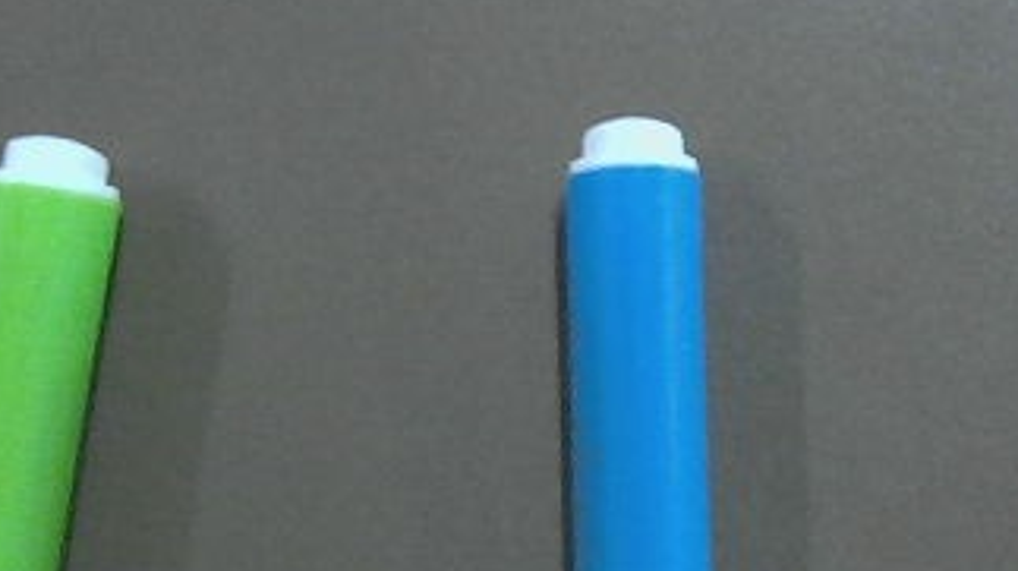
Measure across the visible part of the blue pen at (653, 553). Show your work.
Real span ≈ 1.5 cm
Edge pixels: (575, 555), (711, 552)
Apparent span = √((711 - 575)² + (555 - 552)²) = 136 px
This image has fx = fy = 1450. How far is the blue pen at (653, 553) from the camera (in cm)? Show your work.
Distance = focal length × real span / apparent span = 1450 × 1.5 / 136 = 16.0 cm
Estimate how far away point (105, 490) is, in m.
0.177
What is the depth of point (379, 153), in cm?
18.1
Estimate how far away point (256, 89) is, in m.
0.182
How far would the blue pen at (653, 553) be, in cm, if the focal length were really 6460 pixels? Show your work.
Distance = focal length × real span / apparent span = 6460 × 1.5 / 136 = 71.2 cm
